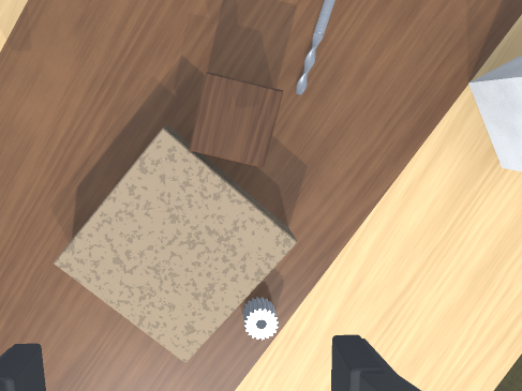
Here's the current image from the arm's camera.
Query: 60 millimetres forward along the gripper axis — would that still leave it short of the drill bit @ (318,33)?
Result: Yes.
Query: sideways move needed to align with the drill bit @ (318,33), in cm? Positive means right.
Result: 6.6
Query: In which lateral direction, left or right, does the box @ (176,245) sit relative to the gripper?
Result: left
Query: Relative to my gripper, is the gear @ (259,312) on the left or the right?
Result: right
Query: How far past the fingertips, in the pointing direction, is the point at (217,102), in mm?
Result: 105
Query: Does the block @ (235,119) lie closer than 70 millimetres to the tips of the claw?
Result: No.
